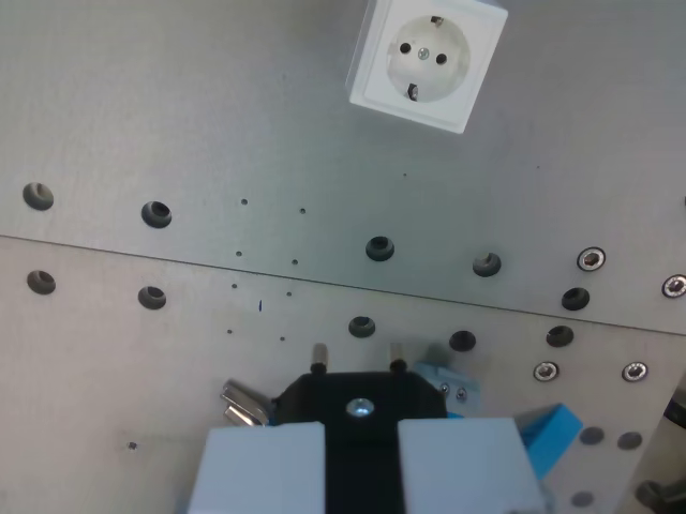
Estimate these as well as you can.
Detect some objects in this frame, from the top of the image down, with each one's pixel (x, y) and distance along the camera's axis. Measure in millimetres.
- white power socket: [423, 61], 325 mm
- metal screw: [590, 259], 416 mm
- metal screw: [634, 372], 460 mm
- metal screw: [545, 372], 460 mm
- light blue bracket: [462, 395], 433 mm
- blue plastic part: [547, 438], 474 mm

